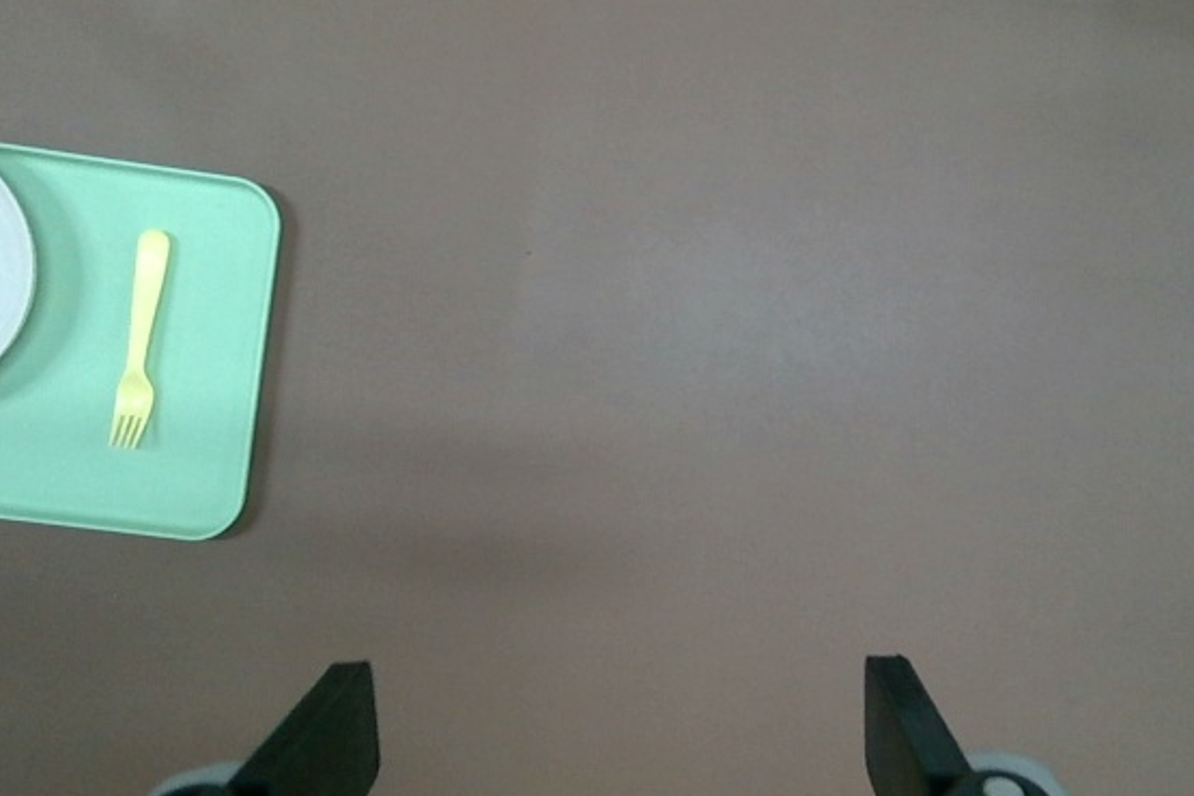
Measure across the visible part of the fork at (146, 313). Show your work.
Actual span ≈ 16.0 cm
Opposite edges: (127, 448), (159, 231)
Span in pixels = sqrt((159 - 127)^2 + (448 - 231)^2) = 219 px
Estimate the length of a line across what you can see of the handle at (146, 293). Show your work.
Actual span ≈ 9.9 cm
Opposite edges: (136, 365), (156, 231)
Span in pixels = sqrt((156 - 136)^2 + (365 - 231)^2) = 135 px
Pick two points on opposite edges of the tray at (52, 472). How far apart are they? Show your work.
Actual span ≈ 26.7 cm
Opposite edges: (90, 528), (134, 163)
Span in pixels = sqrt((134 - 90)^2 + (528 - 163)^2) = 368 px
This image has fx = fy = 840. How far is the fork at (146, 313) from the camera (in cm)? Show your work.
Distance = focal length * actual span / span in pixels = 840 * 16.0 / 219 = 61.4 cm
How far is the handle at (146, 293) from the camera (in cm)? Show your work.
Distance = focal length * actual span / span in pixels = 840 * 9.9 / 135 = 61.6 cm
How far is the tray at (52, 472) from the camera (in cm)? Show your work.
Distance = focal length * actual span / span in pixels = 840 * 26.7 / 368 = 60.9 cm
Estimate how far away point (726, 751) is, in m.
0.635
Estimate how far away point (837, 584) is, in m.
0.641
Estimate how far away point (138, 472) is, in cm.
60.0
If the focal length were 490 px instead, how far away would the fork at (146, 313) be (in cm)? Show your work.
Distance = focal length * actual span / span in pixels = 490 * 16.0 / 219 = 35.8 cm
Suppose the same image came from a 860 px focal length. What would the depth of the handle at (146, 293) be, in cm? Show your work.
Distance = focal length * actual span / span in pixels = 860 * 9.9 / 135 = 63.1 cm
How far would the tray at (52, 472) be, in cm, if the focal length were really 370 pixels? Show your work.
Distance = focal length * actual span / span in pixels = 370 * 26.7 / 368 = 26.8 cm
